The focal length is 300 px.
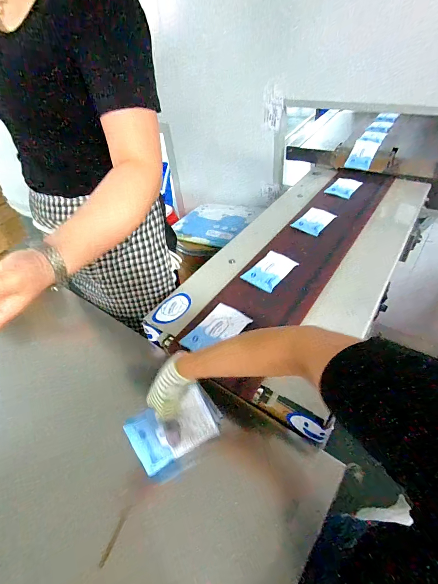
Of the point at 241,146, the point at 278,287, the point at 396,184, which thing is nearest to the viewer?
the point at 278,287

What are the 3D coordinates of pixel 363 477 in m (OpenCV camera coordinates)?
(0.178, 0.230, 0.375)

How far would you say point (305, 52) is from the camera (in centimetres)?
123.8

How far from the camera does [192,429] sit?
508 mm

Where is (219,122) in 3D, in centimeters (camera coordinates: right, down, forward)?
(0.1, -94.7, 168.9)

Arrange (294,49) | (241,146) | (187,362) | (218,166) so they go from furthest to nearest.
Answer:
(218,166) → (241,146) → (294,49) → (187,362)

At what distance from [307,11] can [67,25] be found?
1126mm

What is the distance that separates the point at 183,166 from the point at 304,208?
3.688 ft

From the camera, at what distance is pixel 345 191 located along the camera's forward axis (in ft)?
3.937

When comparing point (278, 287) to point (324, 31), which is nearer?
point (278, 287)

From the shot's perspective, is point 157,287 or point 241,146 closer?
point 157,287

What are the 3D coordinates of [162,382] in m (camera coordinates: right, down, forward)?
(-0.092, 0.146, 0.487)

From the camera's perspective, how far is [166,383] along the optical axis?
19.00 inches

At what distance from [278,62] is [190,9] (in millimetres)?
610

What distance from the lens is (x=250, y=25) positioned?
1.371 metres

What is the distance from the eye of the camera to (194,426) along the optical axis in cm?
51.0

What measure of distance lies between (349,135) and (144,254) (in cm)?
125.4

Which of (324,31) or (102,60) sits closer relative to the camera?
(102,60)

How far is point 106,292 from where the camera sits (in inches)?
31.17

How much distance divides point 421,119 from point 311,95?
0.489m

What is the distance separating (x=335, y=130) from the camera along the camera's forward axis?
143.5 cm

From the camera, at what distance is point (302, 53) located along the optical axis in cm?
124.7

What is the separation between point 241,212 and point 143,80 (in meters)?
1.138
